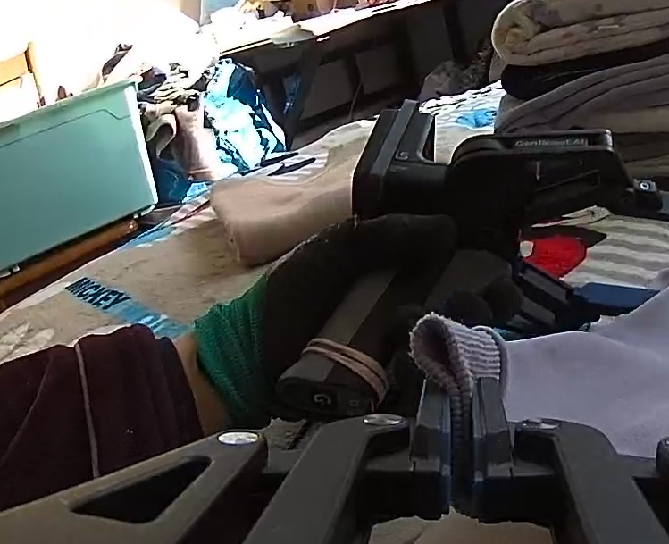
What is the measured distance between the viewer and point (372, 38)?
237.5cm

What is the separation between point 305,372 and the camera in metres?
0.293

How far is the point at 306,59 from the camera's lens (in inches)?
61.25

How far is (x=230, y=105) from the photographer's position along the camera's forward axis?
1.554 metres

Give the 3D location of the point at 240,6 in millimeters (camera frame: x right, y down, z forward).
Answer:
(-290, -750, 1799)

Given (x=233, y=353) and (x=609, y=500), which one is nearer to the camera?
(x=609, y=500)

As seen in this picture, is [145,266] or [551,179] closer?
[551,179]

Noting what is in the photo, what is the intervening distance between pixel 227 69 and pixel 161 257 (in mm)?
902

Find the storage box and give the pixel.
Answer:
[51,174]

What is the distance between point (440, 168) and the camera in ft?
1.109

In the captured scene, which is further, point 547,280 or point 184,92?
point 184,92

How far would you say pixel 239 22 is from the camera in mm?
1753

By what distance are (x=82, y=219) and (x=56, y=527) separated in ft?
4.750

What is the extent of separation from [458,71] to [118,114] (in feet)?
3.618

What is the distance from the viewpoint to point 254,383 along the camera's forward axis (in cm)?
31.2

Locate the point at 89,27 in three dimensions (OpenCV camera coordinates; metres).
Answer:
(-0.725, -0.676, 1.730)

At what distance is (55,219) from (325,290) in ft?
4.000

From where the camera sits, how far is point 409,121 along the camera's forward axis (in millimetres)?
376
